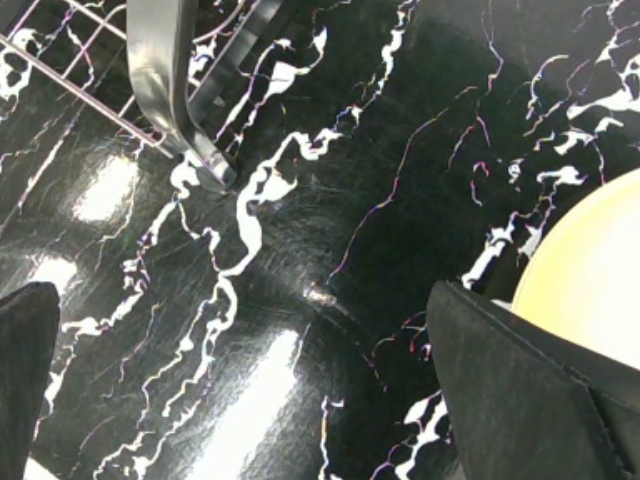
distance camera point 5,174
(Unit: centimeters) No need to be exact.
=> 36
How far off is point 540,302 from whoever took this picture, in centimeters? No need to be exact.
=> 32
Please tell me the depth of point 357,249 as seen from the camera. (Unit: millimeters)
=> 354
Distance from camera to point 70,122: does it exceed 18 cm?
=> Yes
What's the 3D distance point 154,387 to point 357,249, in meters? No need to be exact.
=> 0.13
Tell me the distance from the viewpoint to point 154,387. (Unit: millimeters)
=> 352
